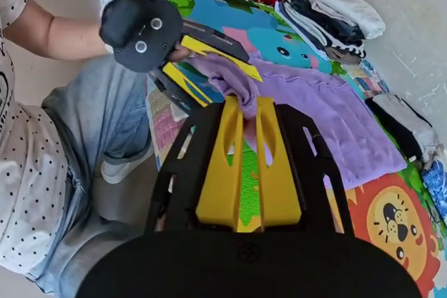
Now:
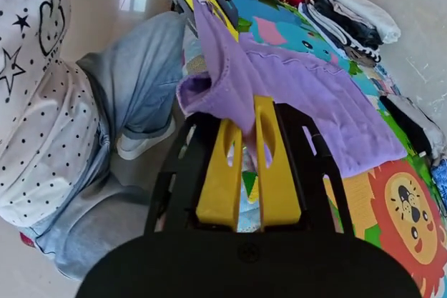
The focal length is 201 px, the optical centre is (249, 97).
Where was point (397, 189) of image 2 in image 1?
[382, 209]
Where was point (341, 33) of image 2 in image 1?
[320, 34]
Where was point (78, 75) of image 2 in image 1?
[40, 122]
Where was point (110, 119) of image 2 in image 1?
[81, 159]
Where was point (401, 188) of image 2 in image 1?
[387, 206]
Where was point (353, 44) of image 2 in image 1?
[334, 44]
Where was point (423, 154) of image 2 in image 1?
[413, 158]
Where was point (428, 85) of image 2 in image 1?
[417, 80]
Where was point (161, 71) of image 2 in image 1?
[129, 98]
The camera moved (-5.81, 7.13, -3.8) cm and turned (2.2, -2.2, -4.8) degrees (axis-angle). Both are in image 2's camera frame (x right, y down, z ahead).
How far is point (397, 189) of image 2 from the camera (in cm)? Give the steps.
Match in image 1: (382, 209)
Lens distortion: too large to triangulate
Depth by eye ≈ 36.6 cm
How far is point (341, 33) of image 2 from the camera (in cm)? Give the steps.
Match in image 1: (320, 34)
Lens distortion: too large to triangulate
Depth by eye ≈ 74.4 cm
